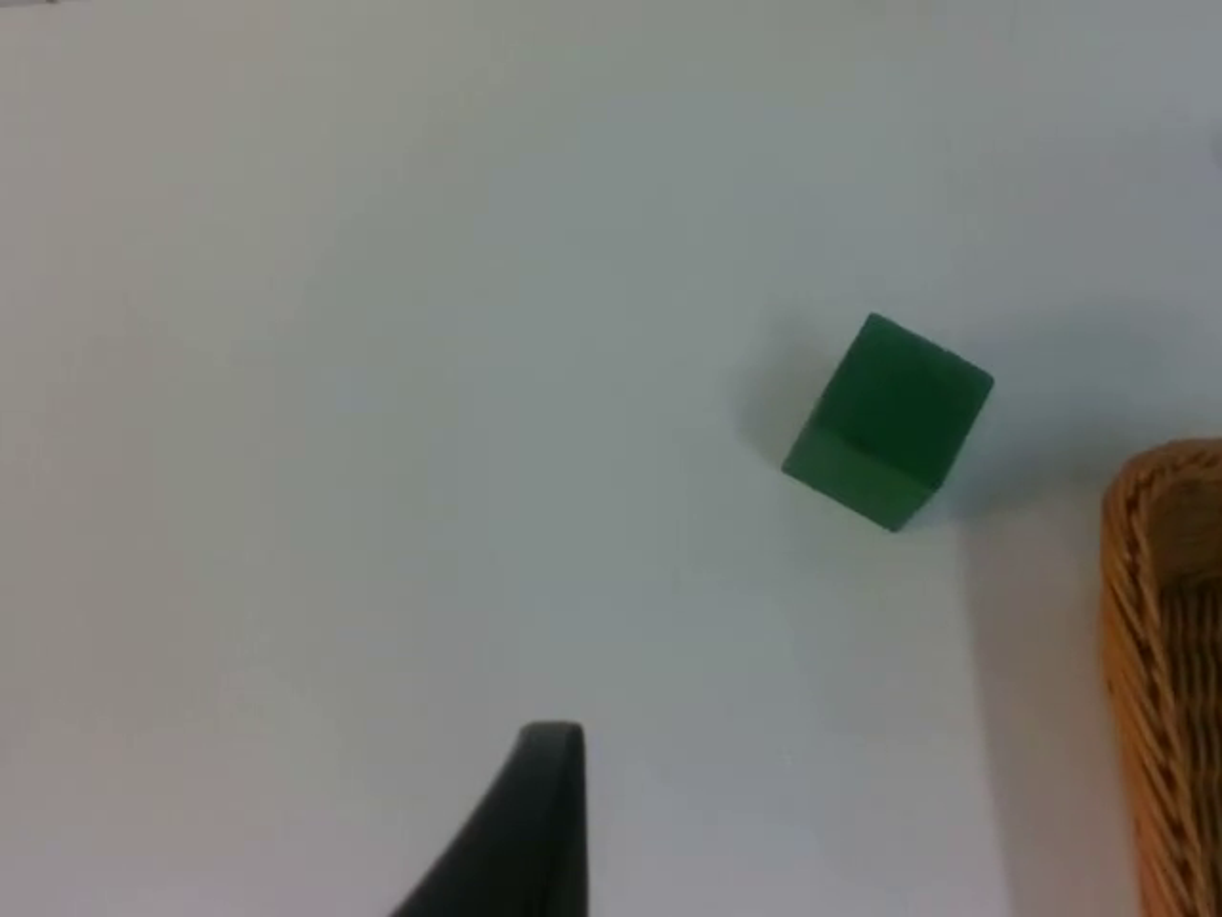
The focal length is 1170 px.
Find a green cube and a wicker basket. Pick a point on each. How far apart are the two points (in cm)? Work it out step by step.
Green cube: pixel (884, 434), depth ≈ 39.1 cm
Wicker basket: pixel (1159, 514), depth ≈ 38.5 cm
Difference in the image plane ≈ 9.2 cm
Depth difference = 39.1 - 38.5 = 0.6 cm
Distance = sqrt(difference in the image plane^2 + depth difference^2) = sqrt(9.2^2 + 0.6^2) = 9.2 cm
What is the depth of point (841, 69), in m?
0.507
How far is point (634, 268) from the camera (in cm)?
46.4
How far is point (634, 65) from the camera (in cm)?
50.0
